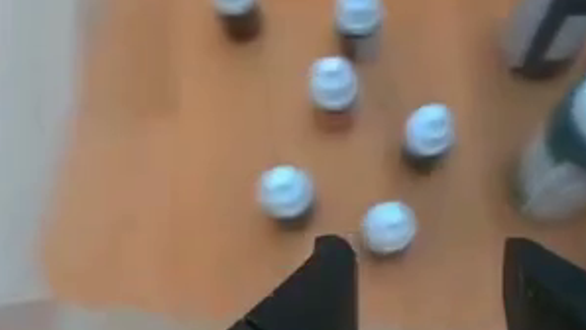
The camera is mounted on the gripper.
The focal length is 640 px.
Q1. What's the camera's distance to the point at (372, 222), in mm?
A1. 227 millimetres

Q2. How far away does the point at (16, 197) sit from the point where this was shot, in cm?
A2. 28.6 centimetres

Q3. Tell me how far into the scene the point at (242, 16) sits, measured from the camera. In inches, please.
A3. 11.1 inches

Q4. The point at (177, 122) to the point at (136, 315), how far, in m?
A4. 0.083 metres

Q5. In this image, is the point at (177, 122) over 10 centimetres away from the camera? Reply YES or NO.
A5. YES

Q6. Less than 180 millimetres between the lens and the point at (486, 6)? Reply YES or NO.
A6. NO

